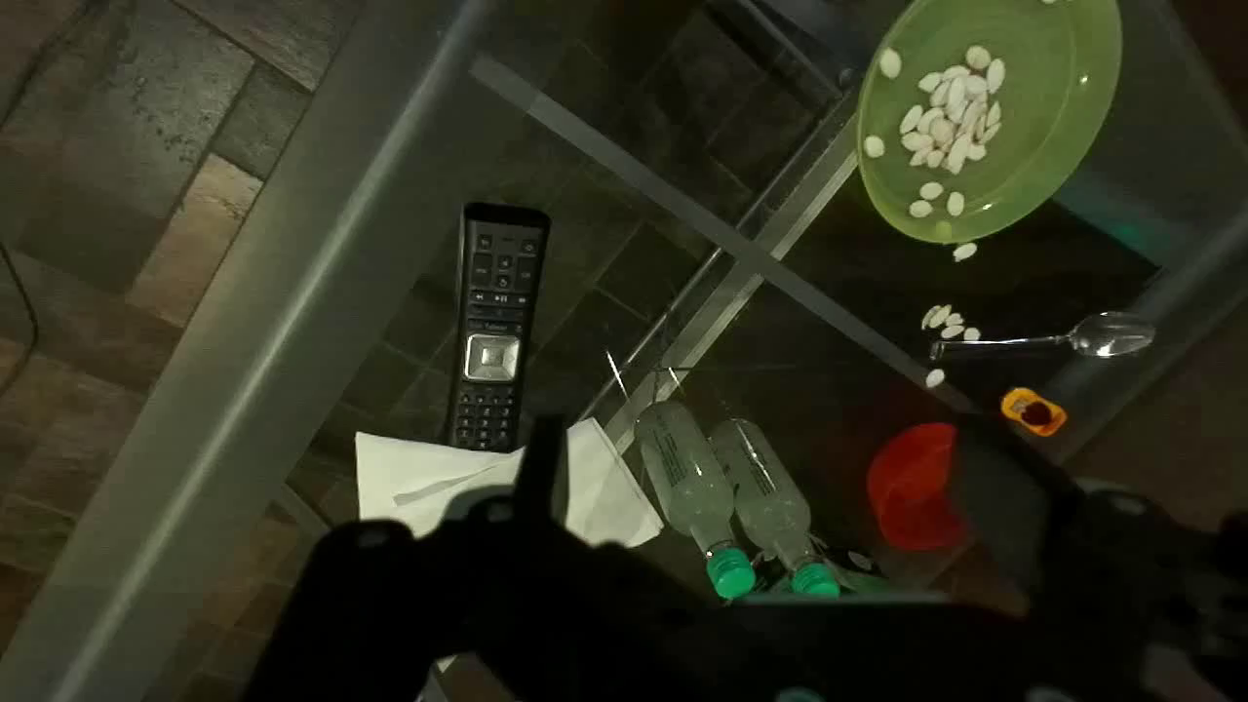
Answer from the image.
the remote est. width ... 2 inches
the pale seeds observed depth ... 19 inches
